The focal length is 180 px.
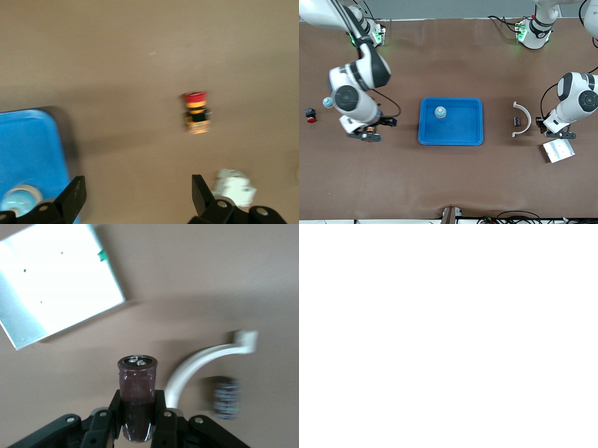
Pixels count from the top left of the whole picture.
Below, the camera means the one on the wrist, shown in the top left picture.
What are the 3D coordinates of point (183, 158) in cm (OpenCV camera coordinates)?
(7.1, 9.7, 38.5)

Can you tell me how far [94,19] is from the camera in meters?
0.313

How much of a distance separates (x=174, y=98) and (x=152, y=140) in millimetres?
96

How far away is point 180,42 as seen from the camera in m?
0.334

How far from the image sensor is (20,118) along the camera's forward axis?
1.095 feet

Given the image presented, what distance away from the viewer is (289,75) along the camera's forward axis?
14.41 inches

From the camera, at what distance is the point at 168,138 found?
0.372m

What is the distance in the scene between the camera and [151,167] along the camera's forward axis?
15.07 inches

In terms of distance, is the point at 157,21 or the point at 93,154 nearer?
the point at 157,21

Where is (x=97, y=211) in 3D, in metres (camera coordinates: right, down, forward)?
(-0.117, 0.218, 0.395)

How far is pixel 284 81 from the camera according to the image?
36.8 centimetres

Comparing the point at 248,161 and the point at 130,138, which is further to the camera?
the point at 248,161

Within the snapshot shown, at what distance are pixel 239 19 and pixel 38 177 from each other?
49.9cm

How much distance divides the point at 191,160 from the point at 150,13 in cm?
30.0

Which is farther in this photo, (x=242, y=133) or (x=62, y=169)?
(x=242, y=133)

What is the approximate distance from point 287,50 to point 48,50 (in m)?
0.453

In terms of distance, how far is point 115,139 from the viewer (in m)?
0.363
